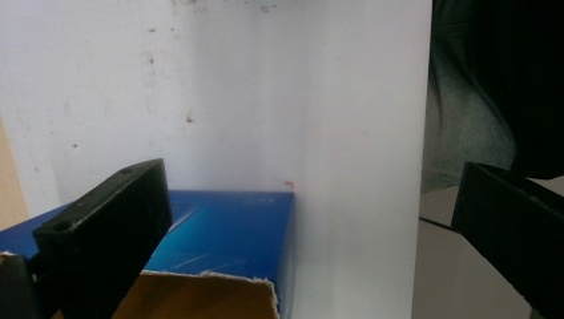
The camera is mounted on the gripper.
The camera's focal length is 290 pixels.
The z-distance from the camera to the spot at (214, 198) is 12.7 inches.
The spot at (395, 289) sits 14.0 inches from the camera.
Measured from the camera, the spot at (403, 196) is 12.8 inches away.
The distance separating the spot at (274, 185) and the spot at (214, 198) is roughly 2.7 inches.
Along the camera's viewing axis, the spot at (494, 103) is 14.1 inches out.
